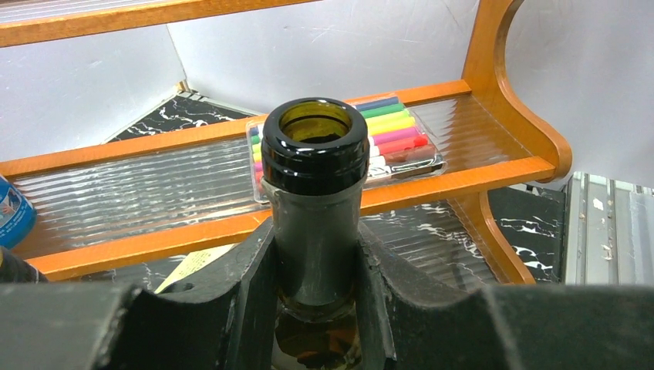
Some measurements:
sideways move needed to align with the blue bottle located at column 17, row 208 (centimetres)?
22.3 centimetres left
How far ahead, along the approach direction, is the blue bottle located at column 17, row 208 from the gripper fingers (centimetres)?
around 6.2 centimetres
